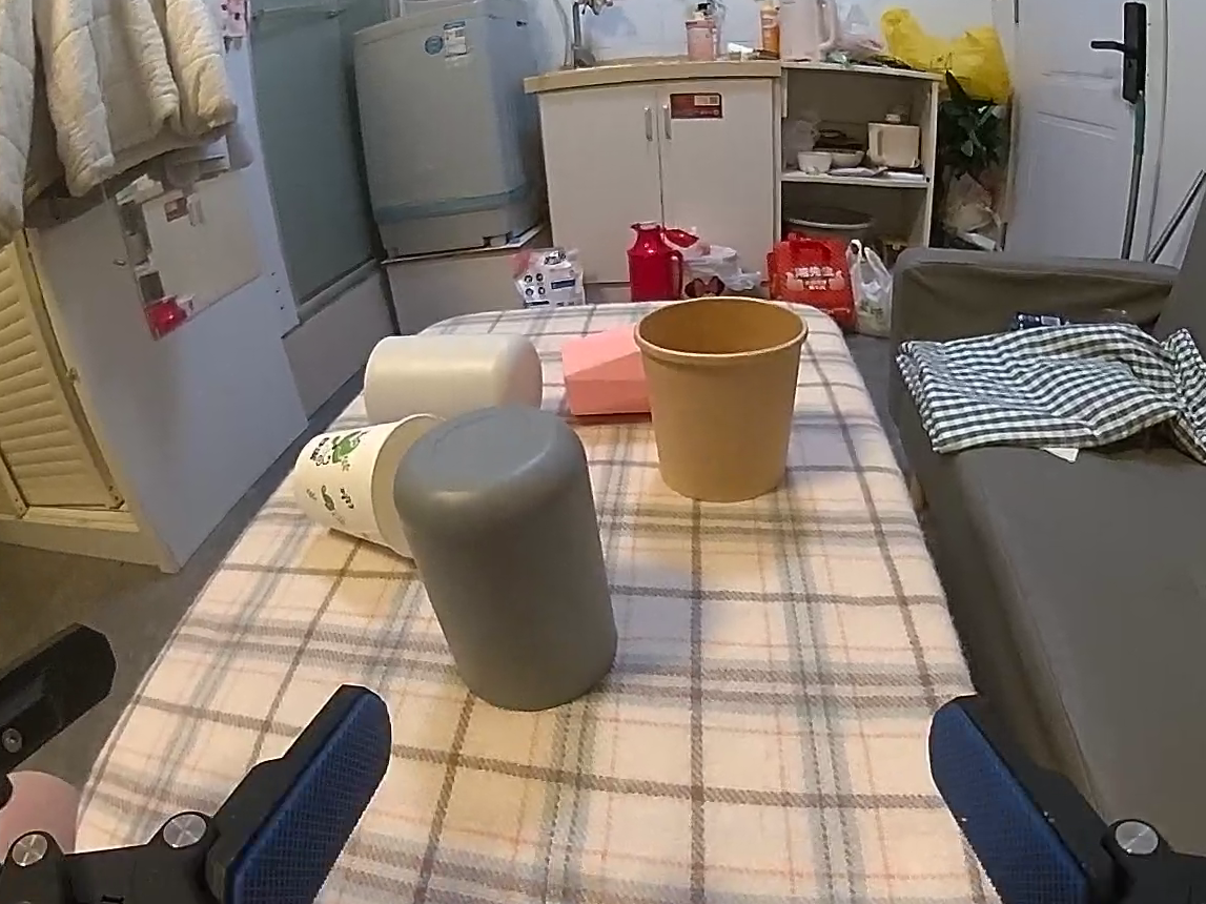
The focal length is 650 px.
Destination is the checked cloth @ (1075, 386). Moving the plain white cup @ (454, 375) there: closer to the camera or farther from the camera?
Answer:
farther
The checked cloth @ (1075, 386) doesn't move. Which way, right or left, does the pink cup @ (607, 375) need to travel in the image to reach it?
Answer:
right
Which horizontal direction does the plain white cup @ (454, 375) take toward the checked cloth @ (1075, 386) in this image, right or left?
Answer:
right
